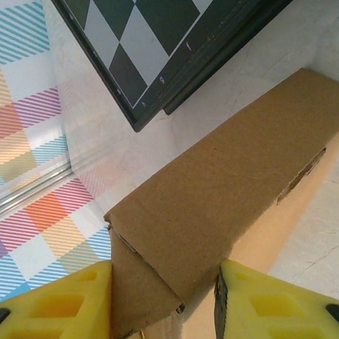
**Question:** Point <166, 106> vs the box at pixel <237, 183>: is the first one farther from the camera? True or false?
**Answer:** True.

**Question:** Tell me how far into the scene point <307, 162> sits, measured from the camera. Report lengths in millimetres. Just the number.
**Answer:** 113

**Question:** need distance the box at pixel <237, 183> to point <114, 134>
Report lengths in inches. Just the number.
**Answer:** 13.5

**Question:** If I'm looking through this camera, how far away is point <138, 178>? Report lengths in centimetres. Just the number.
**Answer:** 44.1

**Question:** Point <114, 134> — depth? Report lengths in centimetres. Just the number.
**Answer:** 42.5

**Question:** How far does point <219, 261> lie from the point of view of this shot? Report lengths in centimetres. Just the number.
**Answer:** 8.6

